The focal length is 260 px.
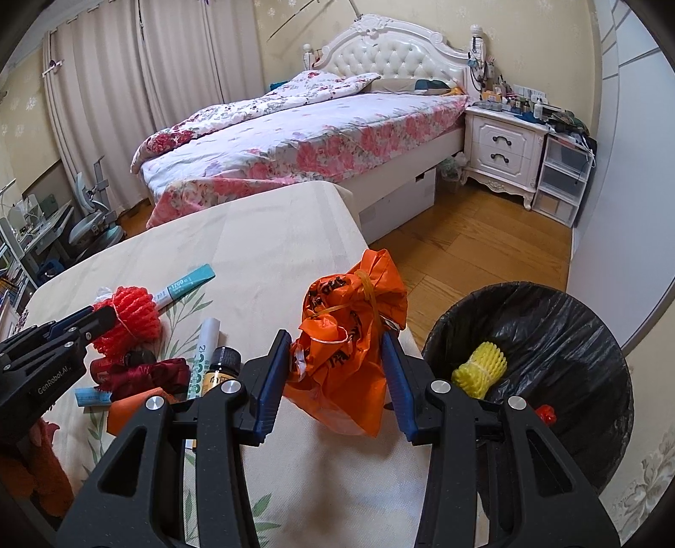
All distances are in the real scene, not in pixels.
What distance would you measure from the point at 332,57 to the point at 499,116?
69.53 inches

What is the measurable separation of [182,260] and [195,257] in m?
0.019

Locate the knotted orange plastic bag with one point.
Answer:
(349,334)

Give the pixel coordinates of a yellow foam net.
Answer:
(479, 375)

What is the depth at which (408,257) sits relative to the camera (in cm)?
114.9

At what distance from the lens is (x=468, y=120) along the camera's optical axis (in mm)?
1261

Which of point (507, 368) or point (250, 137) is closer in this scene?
point (507, 368)

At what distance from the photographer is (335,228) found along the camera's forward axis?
0.260 metres

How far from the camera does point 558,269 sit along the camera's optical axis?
37.63 inches

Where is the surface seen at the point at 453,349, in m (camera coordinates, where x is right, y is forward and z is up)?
(0.131, 0.269, -0.086)

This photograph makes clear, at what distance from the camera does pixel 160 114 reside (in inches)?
71.08

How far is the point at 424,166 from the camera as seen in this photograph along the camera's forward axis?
3.966ft

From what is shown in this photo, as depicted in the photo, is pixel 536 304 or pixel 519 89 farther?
pixel 519 89

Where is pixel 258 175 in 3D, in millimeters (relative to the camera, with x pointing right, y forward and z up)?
(-202, 622, 254)

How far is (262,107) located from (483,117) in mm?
1284

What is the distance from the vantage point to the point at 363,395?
0.354 ft

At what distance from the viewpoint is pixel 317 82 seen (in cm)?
186.3

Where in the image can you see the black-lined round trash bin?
(592, 338)

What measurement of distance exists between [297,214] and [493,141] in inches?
61.13

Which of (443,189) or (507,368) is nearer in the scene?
(507,368)
